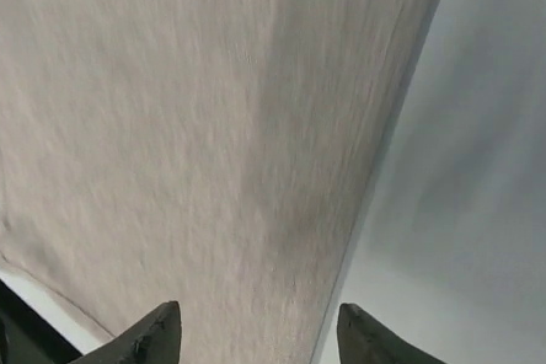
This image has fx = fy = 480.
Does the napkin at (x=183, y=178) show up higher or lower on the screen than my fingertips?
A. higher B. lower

A

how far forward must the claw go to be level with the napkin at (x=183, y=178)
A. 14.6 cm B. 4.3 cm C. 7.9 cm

C

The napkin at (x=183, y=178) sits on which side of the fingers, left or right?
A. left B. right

A

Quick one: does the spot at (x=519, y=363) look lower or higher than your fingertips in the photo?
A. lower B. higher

A

